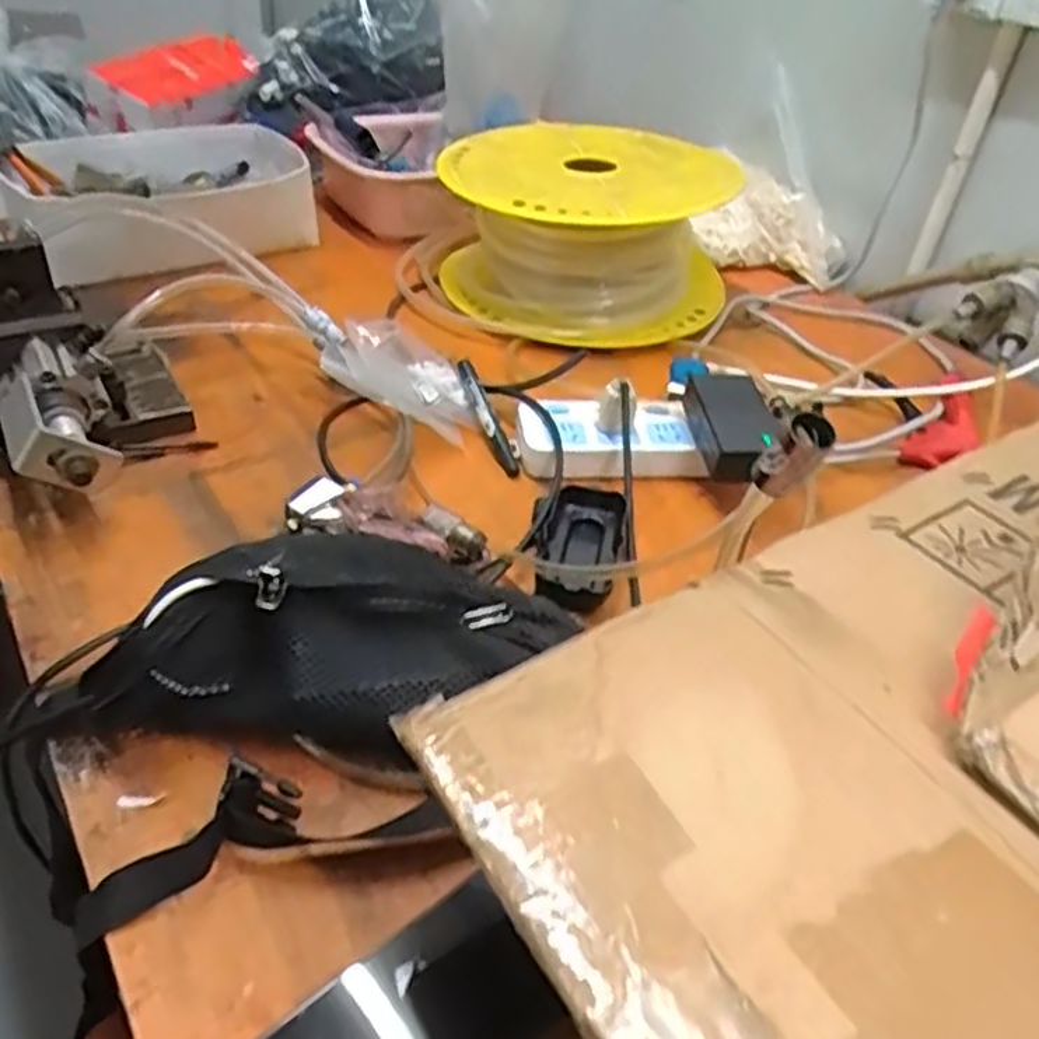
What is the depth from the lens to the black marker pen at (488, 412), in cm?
72.2
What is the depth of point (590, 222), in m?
0.838
